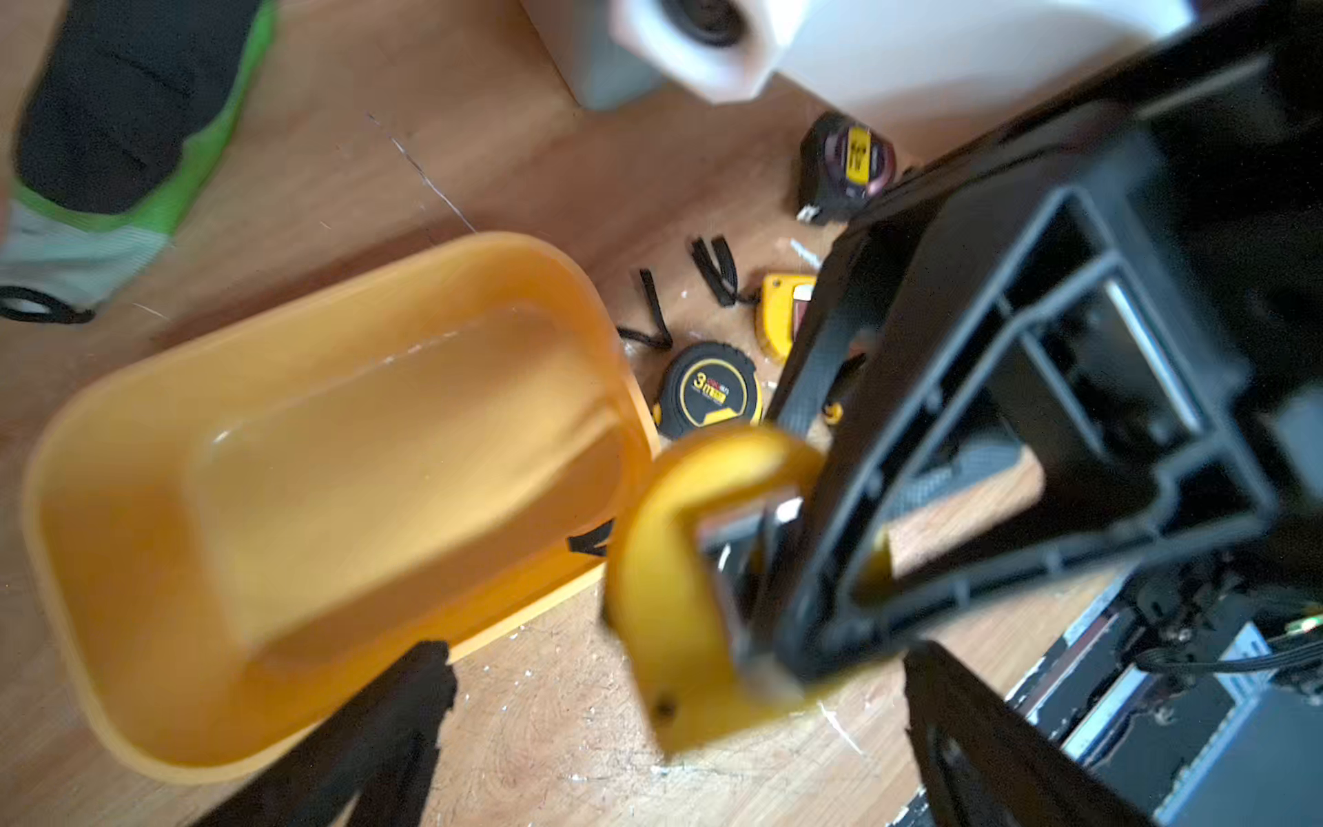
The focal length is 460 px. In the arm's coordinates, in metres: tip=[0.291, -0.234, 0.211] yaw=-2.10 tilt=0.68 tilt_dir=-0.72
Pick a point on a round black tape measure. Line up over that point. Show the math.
Round black tape measure: pixel (710, 383)
Going straight down, the gripper lands at: (665, 665)
Offset right in the image ≈ 0.049 m
Offset up in the image ≈ 0.095 m
Image right, in the arm's axes = (cos(yaw), sin(yaw)) = (cos(-2.10), sin(-2.10)) = (-0.505, -0.863)
Image up, in the arm's axes = (-sin(yaw), cos(yaw)) = (0.863, -0.505)
Move = offset right * image right + offset up * image up = 0.049 * (-0.505, -0.863) + 0.095 * (0.863, -0.505) = (0.057, -0.090) m
Goal = tip + move = (0.291, -0.234) + (0.057, -0.090) = (0.348, -0.324) m
Length of the move = sqrt(0.057^2 + (-0.090)^2) = 0.107 m
Lined up to begin with (within 0.02 m)? 0.107 >= 0.02, so no
